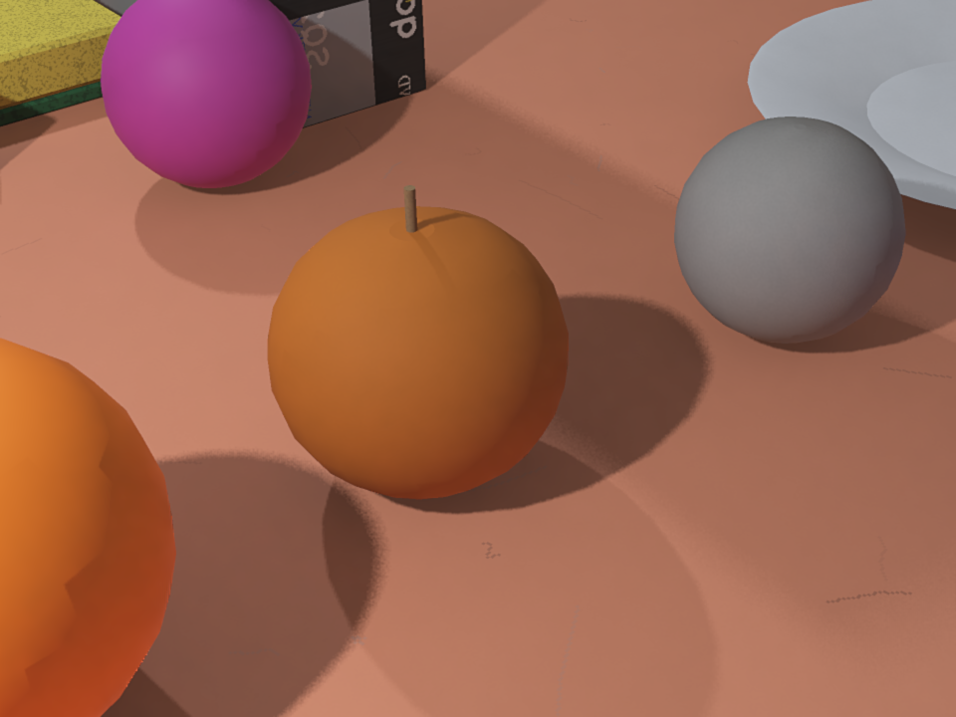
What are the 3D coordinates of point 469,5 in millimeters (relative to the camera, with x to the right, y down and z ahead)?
(-4, -153, 596)

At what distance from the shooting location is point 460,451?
0.960 ft

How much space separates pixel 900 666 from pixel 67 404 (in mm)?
170

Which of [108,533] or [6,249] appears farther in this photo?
[6,249]

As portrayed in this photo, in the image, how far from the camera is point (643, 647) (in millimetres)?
283

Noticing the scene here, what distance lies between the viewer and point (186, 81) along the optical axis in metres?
0.413

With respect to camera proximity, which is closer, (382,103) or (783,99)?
(783,99)

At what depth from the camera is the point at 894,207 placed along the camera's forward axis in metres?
0.346

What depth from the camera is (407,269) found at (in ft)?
0.950

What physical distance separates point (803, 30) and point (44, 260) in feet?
0.958

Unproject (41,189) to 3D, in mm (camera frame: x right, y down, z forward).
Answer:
(-146, -56, 460)

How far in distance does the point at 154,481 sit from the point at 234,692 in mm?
51

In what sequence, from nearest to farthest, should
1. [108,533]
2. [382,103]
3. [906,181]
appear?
[108,533] → [906,181] → [382,103]

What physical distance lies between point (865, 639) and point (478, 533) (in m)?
0.087

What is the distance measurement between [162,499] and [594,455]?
0.119 meters

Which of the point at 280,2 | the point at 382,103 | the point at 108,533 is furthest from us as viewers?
the point at 382,103

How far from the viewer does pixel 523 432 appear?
300 millimetres

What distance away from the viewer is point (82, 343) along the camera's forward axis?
0.382m

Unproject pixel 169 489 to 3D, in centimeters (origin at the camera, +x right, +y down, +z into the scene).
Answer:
(-7.3, 3.1, 32.9)

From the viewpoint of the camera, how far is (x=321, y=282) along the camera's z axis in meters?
0.294

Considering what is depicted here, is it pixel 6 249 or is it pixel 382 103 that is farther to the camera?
pixel 382 103

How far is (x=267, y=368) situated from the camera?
1.213 ft

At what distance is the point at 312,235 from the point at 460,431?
15.8cm
